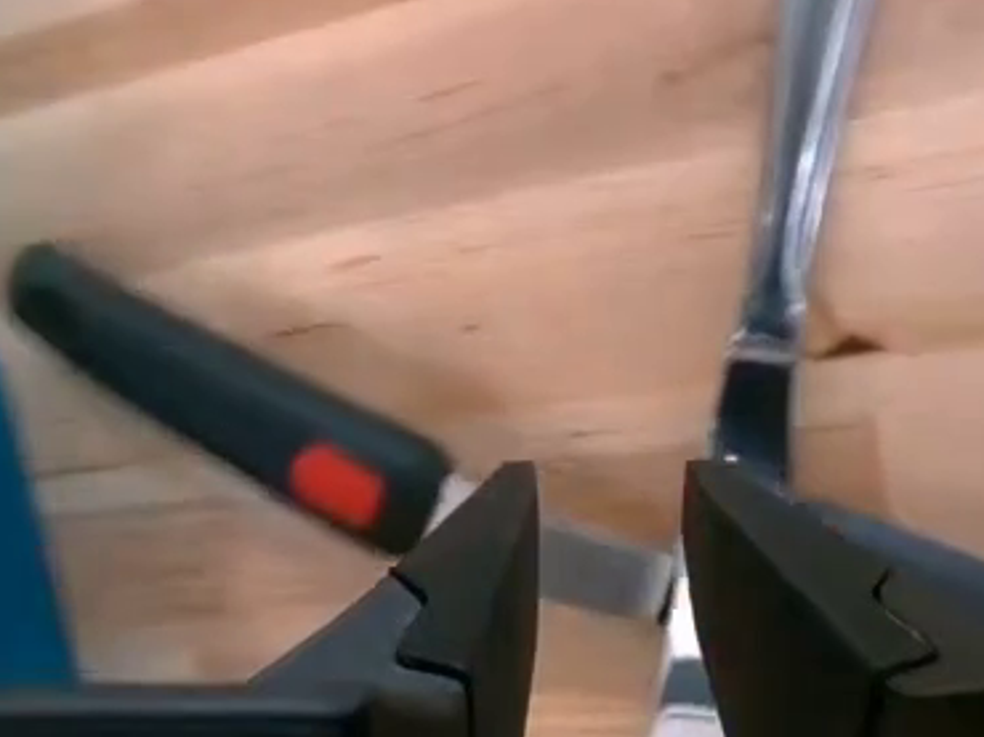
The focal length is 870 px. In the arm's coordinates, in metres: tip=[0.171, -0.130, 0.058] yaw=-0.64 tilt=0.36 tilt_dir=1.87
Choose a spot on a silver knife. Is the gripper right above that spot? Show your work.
Silver knife: pixel (817, 105)
Spot straight below the gripper: (696, 382)
Gap right in the picture ≈ 0.022 m
Gap up in the picture ≈ 0.056 m
Picture right, in the arm's axes = (cos(yaw), sin(yaw)) = (cos(-0.64), sin(-0.64)) = (0.802, -0.597)
Picture up, in the arm's axes = (-sin(yaw), cos(yaw)) = (0.597, 0.802)
Move = gap right · picture right + gap up · picture up = 0.022 · (0.802, -0.597) + 0.056 · (0.597, 0.802) = (0.051, 0.032) m
Goal = tip + move = (0.171, -0.130) + (0.051, 0.032) = (0.222, -0.098) m
Length of the move = √(0.051² + 0.032²) = 0.060 m
Lined up (within 0.02 m)? 0.060 ≥ 0.02, so no
